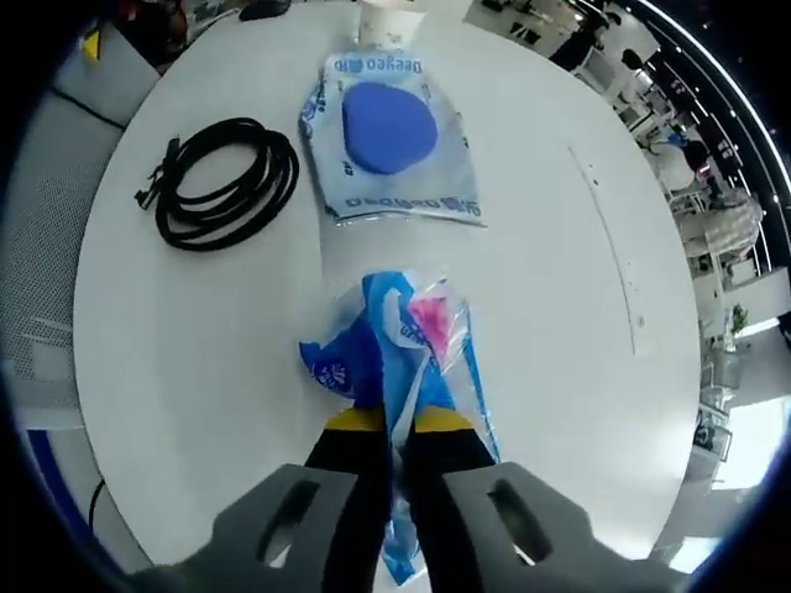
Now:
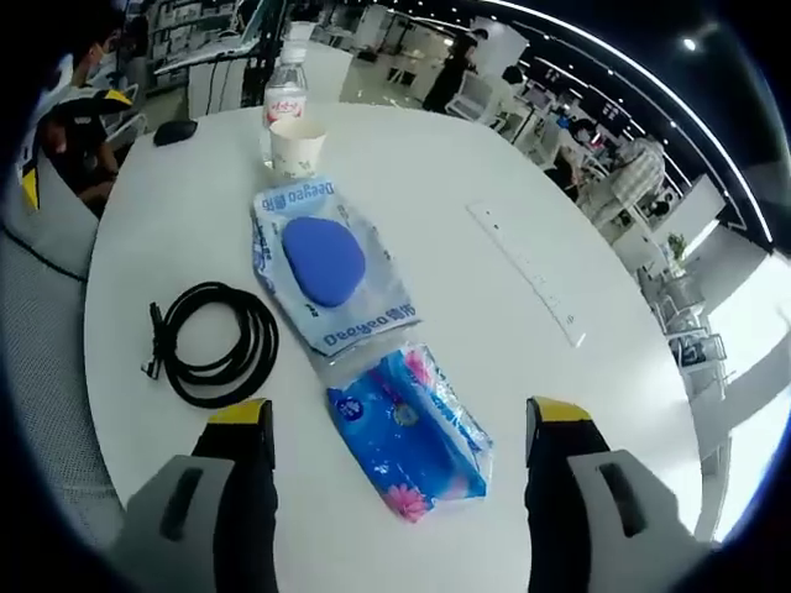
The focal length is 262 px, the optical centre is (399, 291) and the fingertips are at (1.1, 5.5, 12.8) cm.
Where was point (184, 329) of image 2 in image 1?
[195, 167]
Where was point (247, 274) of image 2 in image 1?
[291, 122]
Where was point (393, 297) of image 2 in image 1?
[457, 187]
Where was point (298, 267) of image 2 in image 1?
[351, 125]
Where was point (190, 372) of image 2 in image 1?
[181, 205]
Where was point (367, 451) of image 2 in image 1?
[327, 358]
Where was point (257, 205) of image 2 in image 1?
[328, 64]
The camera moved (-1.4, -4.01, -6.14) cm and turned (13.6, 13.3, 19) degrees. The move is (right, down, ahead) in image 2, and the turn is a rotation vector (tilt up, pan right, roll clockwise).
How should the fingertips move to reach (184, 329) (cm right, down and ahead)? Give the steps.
In image 1: (195, 167)
Lens distortion: too large to triangulate
Depth ~ 17.1 cm
Right of the camera ~ -18.9 cm
Down from the camera ~ 3.3 cm
From the fingertips = (right, down, depth) - fingertips = (-18.9, 3.3, 17.1) - (1.1, 5.5, 12.8) = (-20.0, -2.2, 4.3) cm
Would the fingertips close on that exact spot? no
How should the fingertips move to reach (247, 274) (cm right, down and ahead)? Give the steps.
In image 1: (291, 122)
Lens distortion: too large to triangulate
Depth ~ 22.3 cm
Right of the camera ~ -14.7 cm
Down from the camera ~ -1.6 cm
From the fingertips = (right, down, depth) - fingertips = (-14.7, -1.6, 22.3) - (1.1, 5.5, 12.8) = (-15.8, -7.1, 9.5) cm
Would the fingertips close on that exact spot? no
